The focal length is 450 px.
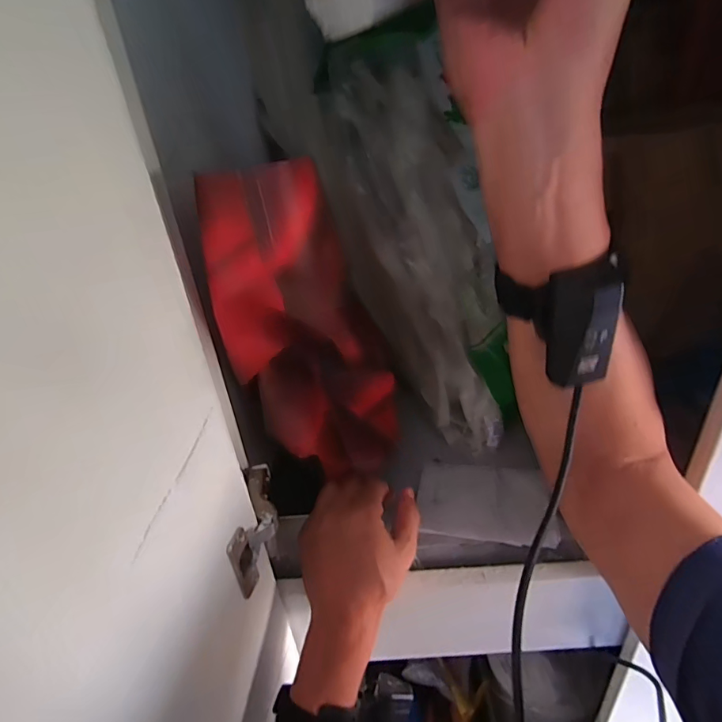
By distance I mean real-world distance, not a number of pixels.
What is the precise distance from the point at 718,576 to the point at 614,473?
0.08m

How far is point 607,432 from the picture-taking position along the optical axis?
0.29m

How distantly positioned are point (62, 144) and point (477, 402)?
517 mm

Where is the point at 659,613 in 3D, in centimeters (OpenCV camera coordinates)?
(16.3, 13.8, 23.2)

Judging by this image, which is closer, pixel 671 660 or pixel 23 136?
pixel 671 660

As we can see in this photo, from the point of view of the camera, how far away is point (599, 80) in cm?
21.3

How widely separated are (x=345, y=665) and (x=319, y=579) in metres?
0.07

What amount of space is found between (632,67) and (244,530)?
796mm

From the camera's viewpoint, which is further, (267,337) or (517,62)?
(267,337)

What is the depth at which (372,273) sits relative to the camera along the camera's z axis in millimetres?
567

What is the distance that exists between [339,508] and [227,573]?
0.353 feet

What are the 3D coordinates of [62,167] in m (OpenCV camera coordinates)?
(-0.292, -0.191, 0.475)

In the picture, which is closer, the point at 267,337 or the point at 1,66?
the point at 267,337

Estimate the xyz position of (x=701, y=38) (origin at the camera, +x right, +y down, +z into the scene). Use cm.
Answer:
(44.8, -42.5, 55.5)

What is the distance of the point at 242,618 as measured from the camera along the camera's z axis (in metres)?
0.35

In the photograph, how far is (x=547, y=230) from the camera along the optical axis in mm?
244

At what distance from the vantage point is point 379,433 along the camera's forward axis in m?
0.48

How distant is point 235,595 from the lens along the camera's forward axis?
33.7 cm

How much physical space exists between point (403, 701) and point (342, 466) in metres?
0.20

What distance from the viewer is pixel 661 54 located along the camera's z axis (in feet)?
1.97

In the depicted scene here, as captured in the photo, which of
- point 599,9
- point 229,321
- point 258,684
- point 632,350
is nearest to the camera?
point 599,9

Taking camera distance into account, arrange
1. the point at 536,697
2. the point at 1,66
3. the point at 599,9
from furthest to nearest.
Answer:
1. the point at 536,697
2. the point at 1,66
3. the point at 599,9

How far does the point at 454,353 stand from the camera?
1.787ft
